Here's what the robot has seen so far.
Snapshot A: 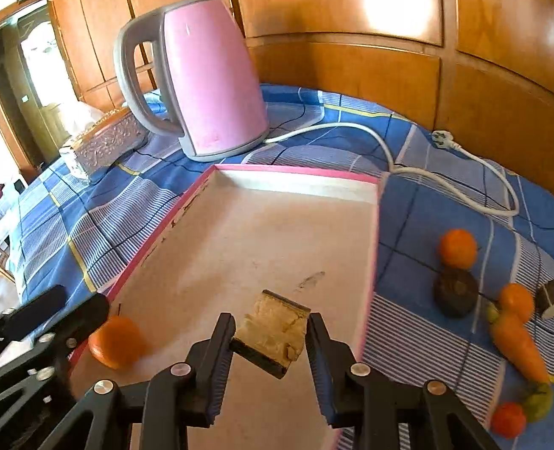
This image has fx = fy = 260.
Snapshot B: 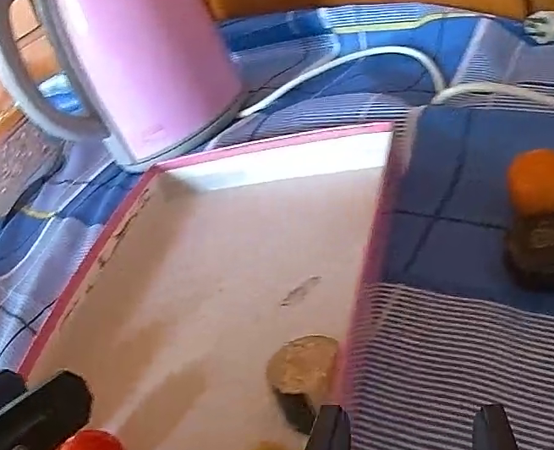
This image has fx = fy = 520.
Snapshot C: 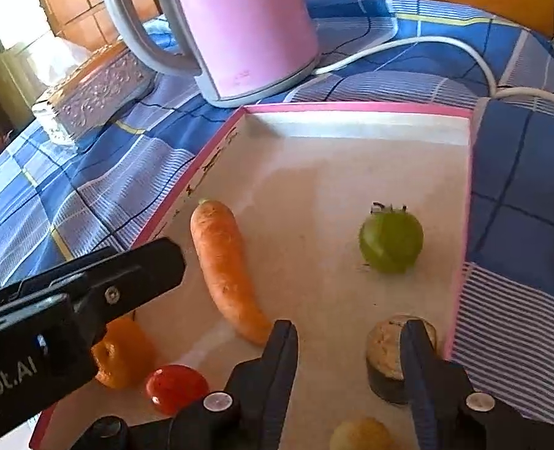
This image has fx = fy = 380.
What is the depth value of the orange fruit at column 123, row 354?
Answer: 0.178 metres
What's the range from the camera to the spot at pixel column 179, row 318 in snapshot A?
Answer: 0.183 metres
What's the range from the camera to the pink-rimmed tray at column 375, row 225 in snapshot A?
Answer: 0.199 metres
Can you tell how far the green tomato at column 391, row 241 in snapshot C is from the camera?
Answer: 0.178 metres
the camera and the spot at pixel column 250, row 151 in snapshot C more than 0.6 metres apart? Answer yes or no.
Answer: no
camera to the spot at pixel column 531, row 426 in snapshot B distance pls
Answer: 0.163 metres
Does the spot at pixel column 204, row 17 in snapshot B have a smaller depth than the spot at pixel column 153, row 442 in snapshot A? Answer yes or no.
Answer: no
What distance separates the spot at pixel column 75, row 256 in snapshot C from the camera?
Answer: 0.309 metres
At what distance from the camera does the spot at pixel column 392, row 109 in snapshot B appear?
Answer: 0.335 metres
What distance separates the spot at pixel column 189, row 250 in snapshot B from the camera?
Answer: 0.328 metres
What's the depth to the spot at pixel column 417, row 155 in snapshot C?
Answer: 0.242 metres
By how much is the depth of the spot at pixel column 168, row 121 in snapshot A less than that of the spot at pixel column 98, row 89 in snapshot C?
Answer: 0.150 metres
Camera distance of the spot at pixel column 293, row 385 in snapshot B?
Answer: 0.185 metres
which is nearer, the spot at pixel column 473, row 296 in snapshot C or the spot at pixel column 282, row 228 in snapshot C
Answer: the spot at pixel column 473, row 296 in snapshot C
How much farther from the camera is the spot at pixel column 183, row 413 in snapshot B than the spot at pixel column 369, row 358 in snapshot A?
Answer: 0.077 metres
